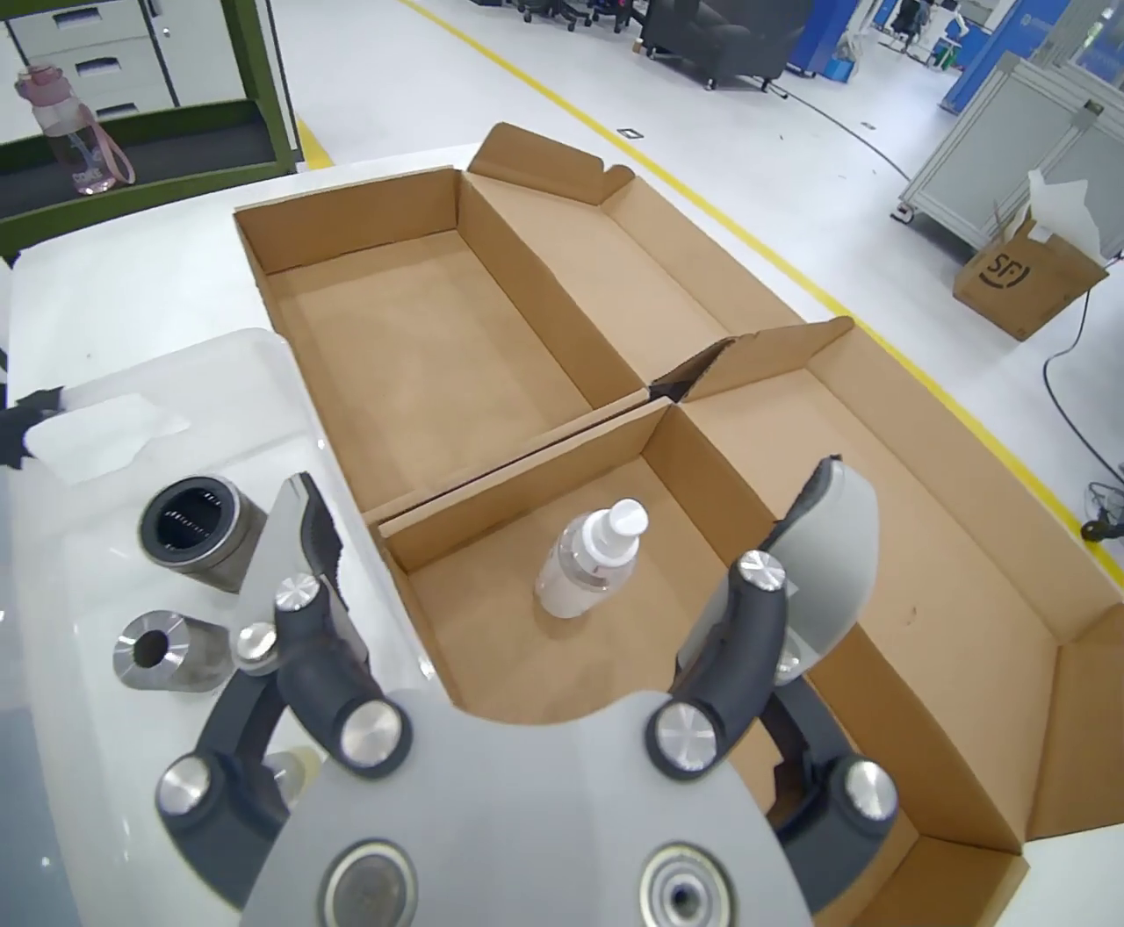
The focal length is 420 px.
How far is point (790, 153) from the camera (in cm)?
237.6
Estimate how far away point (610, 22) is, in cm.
350.1
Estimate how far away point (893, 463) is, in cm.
35.3
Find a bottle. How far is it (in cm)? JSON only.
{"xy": [591, 561], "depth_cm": 18.5}
